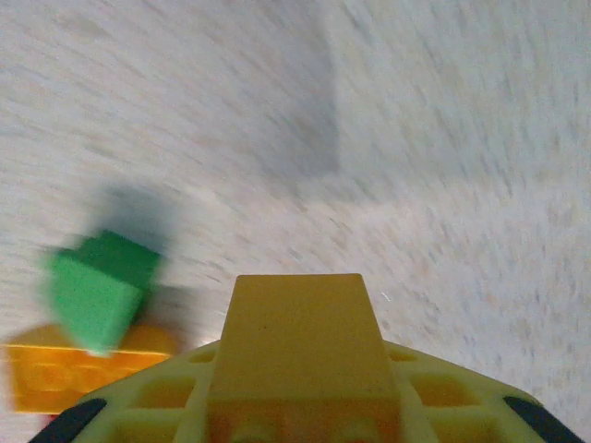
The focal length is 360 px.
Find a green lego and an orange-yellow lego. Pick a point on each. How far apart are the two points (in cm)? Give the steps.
Green lego: pixel (102, 285), depth ≈ 12.2 cm
Orange-yellow lego: pixel (299, 341), depth ≈ 7.0 cm
Gap in the image plane ≈ 6.6 cm
Depth gap = 12.2 - 7.0 = 5.2 cm
Straight-line distance = sqrt(gap in the image plane^2 + depth gap^2) = sqrt(6.6^2 + 5.2^2) = 8.4 cm
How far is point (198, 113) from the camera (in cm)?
13.9
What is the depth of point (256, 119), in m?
0.139
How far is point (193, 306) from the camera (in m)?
0.158
